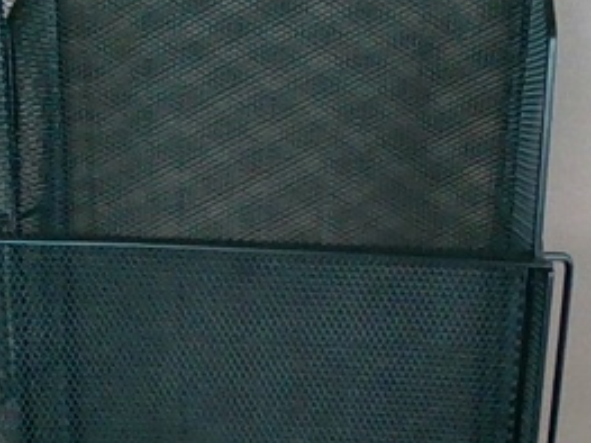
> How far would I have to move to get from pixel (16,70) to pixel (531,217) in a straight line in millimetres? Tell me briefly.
That's roughly 251 millimeters.
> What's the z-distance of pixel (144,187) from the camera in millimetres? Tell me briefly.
The camera is 488 millimeters from pixel (144,187).
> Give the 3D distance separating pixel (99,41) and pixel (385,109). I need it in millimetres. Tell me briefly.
I'd say 154 millimeters.
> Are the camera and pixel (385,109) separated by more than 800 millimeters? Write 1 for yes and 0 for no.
0
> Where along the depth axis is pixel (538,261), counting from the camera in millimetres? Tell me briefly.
Its depth is about 331 millimeters.
